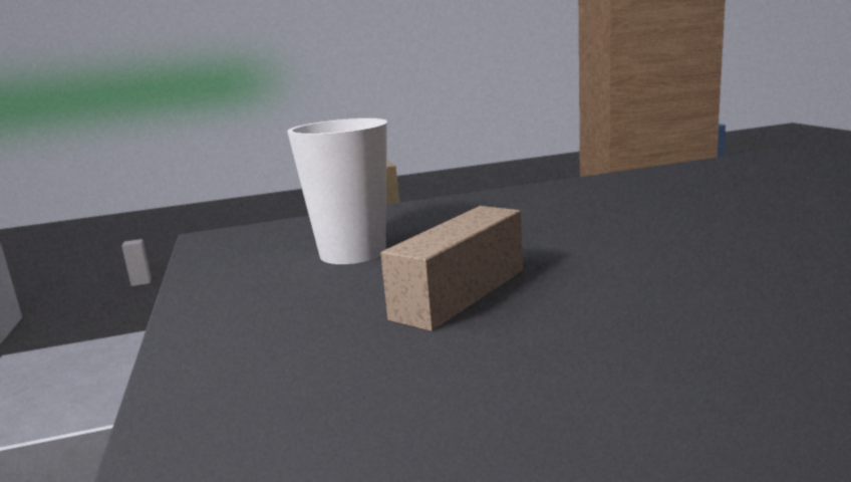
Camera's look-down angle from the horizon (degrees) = 18
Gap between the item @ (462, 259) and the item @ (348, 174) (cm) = 7.5
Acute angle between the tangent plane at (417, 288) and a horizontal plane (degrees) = 90
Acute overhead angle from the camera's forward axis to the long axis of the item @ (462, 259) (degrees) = 38
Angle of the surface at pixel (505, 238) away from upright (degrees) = 0
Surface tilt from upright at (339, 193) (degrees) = 6
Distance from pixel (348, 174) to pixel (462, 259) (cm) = 12.1
